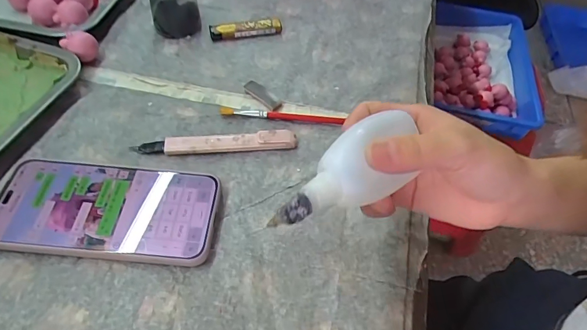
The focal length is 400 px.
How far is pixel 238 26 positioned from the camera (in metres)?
0.461

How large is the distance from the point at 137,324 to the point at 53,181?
0.135 meters

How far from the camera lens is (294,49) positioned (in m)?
0.459

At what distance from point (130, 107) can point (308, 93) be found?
172mm

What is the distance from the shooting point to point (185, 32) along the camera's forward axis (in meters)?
0.456

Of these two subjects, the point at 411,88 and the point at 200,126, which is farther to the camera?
the point at 411,88

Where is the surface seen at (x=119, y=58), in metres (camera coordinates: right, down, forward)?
(-0.186, -0.114, 0.432)

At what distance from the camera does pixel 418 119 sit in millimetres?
239

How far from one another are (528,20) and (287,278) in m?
1.129

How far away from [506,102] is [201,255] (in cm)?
73.3

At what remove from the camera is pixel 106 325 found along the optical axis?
0.861 ft

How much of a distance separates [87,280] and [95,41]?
10.10 inches

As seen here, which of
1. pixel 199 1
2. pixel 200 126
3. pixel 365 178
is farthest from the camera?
pixel 199 1

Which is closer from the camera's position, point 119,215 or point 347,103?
point 119,215

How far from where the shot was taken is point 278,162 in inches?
13.83

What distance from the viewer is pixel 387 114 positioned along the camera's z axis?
233 mm

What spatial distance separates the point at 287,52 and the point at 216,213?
0.222 meters

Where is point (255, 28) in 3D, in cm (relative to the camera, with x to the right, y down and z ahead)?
(-4.4, -15.7, 46.3)

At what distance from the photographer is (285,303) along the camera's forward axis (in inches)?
10.81

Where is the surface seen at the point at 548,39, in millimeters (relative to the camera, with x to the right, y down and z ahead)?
(1157, -568, 1832)

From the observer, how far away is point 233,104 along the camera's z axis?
1.300 feet

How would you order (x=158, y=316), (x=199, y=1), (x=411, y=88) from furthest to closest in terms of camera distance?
(x=199, y=1) > (x=411, y=88) > (x=158, y=316)

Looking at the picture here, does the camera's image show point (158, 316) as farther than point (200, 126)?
No
